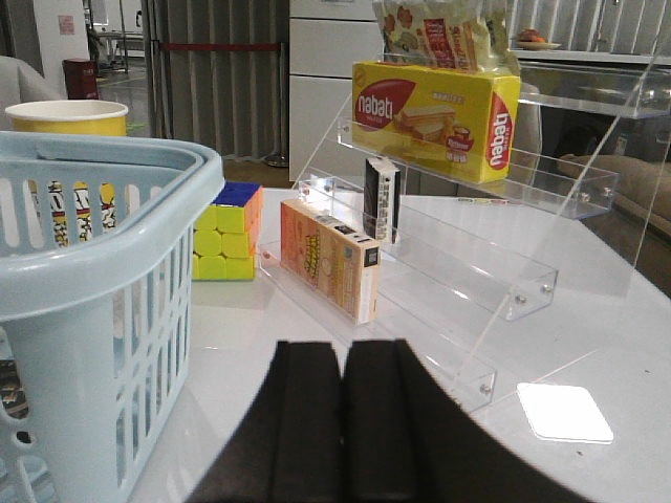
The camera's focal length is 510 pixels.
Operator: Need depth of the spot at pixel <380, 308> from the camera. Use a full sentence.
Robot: The spot at pixel <380, 308> is at a depth of 21.2 inches.
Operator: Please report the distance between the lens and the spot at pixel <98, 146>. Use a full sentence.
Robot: From the viewpoint of this photo, the spot at pixel <98, 146> is 14.9 inches away.
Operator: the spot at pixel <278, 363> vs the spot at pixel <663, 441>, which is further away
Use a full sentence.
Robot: Of the spot at pixel <278, 363> and the spot at pixel <663, 441>, the one with the larger depth is the spot at pixel <663, 441>.
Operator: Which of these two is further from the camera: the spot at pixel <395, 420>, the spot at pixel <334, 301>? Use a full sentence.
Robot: Looking at the spot at pixel <395, 420> and the spot at pixel <334, 301>, the one further back is the spot at pixel <334, 301>.
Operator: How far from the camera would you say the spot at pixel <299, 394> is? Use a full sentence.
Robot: The spot at pixel <299, 394> sits 3.6 inches from the camera.
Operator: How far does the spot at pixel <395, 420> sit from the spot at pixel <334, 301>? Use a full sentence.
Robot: A straight line from the spot at pixel <334, 301> to the spot at pixel <395, 420> would be 17.3 inches long.
